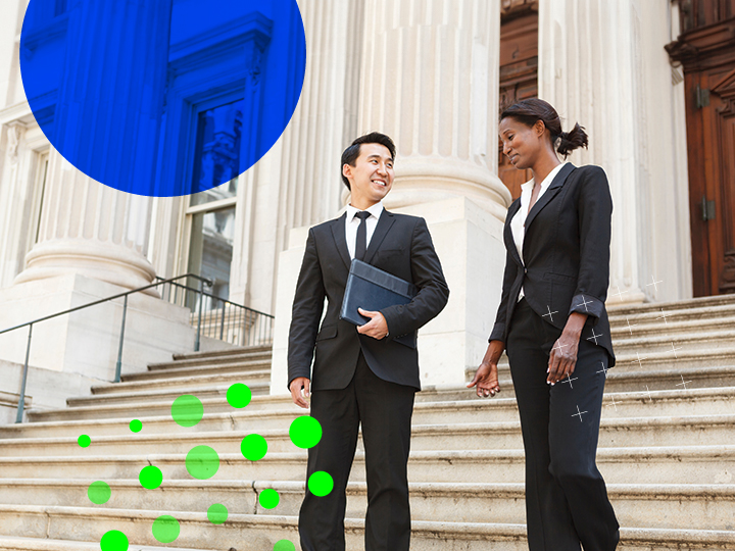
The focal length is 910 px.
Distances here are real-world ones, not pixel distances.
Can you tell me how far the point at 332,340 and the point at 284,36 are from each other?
12861mm

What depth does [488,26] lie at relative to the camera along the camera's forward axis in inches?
311

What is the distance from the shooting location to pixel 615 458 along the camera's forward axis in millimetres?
4523

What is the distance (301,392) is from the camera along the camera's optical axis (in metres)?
3.50

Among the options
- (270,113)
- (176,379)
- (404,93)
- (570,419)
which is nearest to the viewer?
(570,419)

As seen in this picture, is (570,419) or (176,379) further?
(176,379)

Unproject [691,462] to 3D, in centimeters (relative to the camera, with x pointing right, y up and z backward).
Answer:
(153, -88, -434)

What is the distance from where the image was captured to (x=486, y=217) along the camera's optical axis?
22.9 ft

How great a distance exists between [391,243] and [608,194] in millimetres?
860

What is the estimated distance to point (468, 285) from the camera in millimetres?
6498

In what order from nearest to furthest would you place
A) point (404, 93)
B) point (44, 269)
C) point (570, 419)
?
point (570, 419), point (404, 93), point (44, 269)

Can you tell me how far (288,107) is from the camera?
48.7 feet

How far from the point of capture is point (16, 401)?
9017 mm

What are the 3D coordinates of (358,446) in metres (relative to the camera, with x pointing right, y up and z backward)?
(-0.05, -1.07, -5.69)

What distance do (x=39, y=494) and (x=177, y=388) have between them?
2.64 m

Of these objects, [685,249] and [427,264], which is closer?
[427,264]

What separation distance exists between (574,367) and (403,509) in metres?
0.86

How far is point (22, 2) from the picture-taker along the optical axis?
18207mm

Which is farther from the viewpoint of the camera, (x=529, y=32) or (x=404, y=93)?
(x=529, y=32)

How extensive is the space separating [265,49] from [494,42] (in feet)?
27.4

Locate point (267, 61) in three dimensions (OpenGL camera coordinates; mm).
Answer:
(-1692, 3635, -15496)

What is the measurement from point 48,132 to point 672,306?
1225 cm

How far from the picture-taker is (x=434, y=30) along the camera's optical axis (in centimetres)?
763
